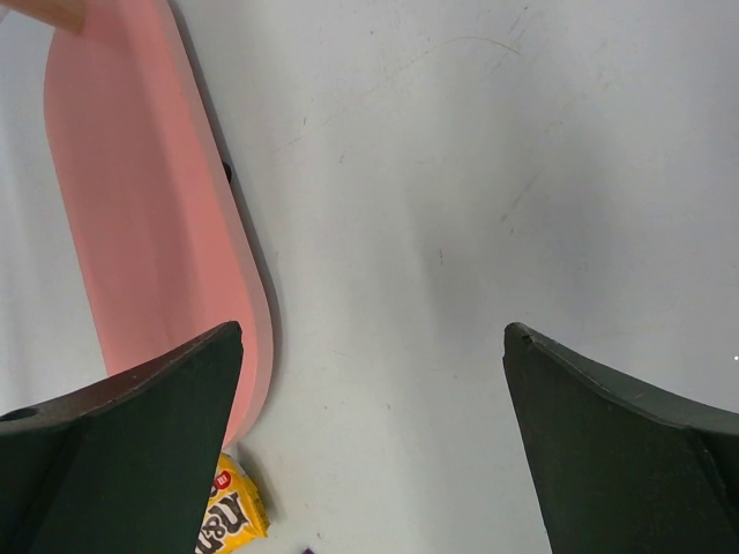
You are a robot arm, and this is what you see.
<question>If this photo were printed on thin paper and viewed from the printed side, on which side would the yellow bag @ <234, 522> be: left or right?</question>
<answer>Left.</answer>
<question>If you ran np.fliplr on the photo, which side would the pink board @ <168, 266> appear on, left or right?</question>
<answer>Right.</answer>
